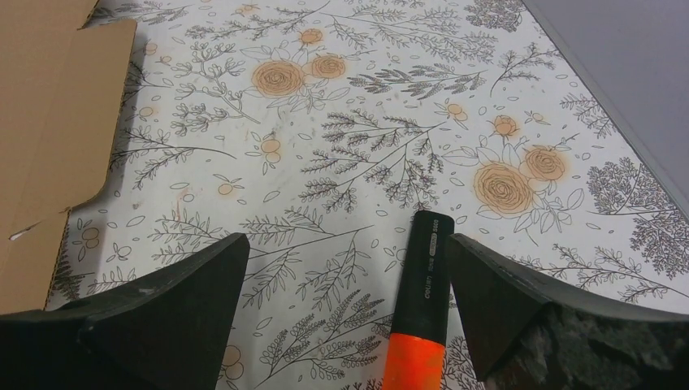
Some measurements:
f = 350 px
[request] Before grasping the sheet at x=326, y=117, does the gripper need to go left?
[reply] Yes.
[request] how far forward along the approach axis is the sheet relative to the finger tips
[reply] 12.6 cm.
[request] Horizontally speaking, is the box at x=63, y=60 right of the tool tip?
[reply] No.
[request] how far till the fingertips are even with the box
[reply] 16.8 cm.
